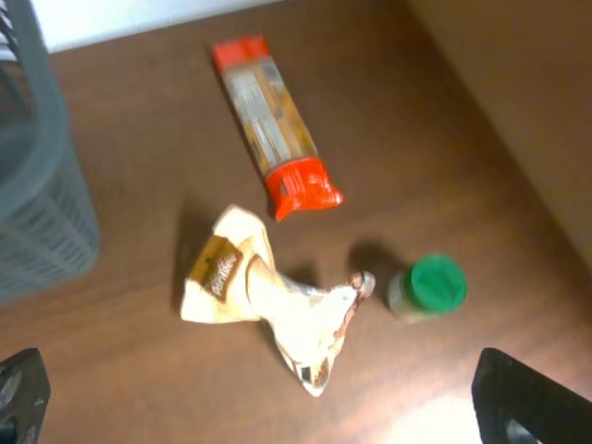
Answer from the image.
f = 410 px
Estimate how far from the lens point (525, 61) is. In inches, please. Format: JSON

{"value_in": 23.1}

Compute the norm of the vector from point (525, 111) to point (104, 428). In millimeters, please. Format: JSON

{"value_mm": 690}

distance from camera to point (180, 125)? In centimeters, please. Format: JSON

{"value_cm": 59.1}

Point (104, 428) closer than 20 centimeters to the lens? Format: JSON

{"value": false}

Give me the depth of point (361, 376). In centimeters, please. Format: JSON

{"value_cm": 50.4}

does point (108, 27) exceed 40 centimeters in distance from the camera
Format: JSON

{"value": true}

